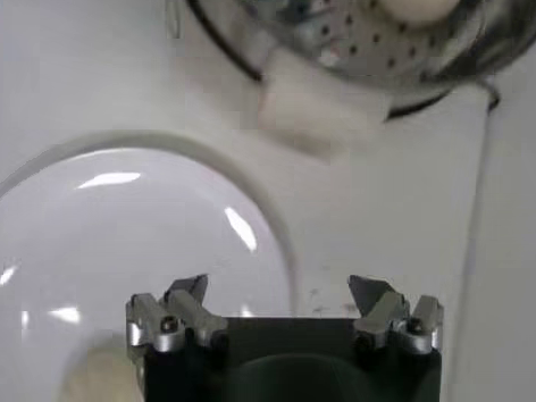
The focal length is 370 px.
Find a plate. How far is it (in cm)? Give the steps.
Pixel: (127, 219)
Edges: (56, 164), (120, 339)
Size in the image = sqrt((120 - 56)^2 + (339 - 164)^2) = 186 px
Physical size ≈ 18.0 cm
Depth = focal length * physical size / size in the image = 370 * 18.0 / 186 = 35.8 cm
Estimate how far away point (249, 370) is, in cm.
13.0
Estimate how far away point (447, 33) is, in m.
0.306
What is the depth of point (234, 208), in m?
0.386
